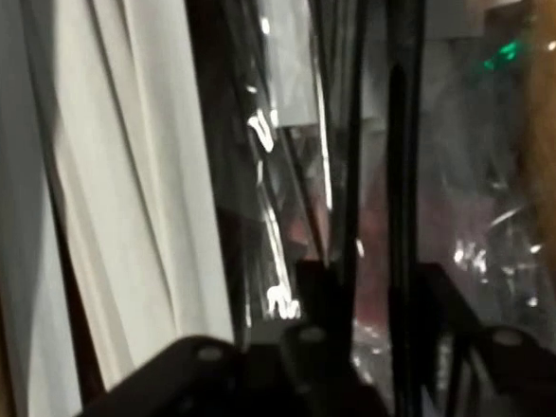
Judging from the image, how far is the surface at (x=46, y=45) from the surface at (x=434, y=62)?
[A] 6.7 centimeters
[B] 9.8 centimeters
Answer: [B]
Judging from the image, how far is the surface at (x=476, y=8) from the surface at (x=256, y=81)?
[A] 1.7 centimeters
[B] 5.8 centimeters
[C] 3.1 centimeters
Answer: [B]
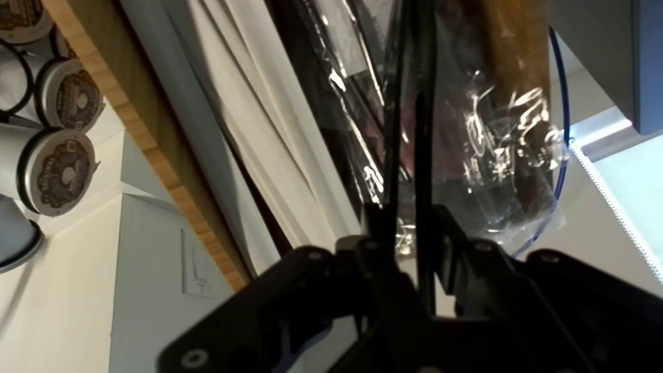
Judging from the image, how far is the surface at (x=223, y=58) from the surface at (x=63, y=282)?
[A] 111.8 centimeters
[B] 54.6 centimeters
Answer: [B]
Judging from the image, how far is the surface at (x=254, y=28) from the surface at (x=454, y=44)?
[A] 6.0 centimeters
[B] 8.7 centimeters
Answer: [B]
